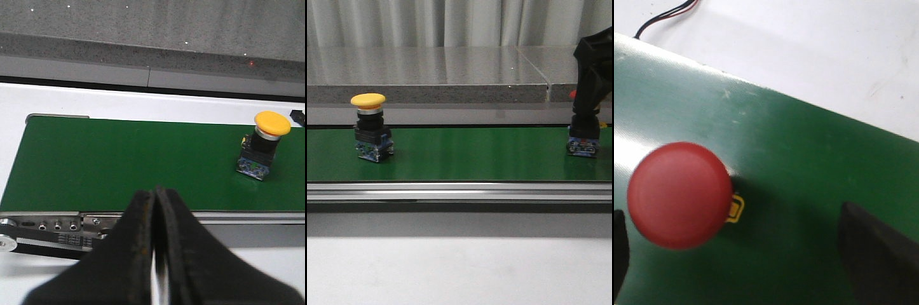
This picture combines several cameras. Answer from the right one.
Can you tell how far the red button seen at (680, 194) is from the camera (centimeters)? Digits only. 10.3
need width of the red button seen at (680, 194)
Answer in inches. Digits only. 1.4
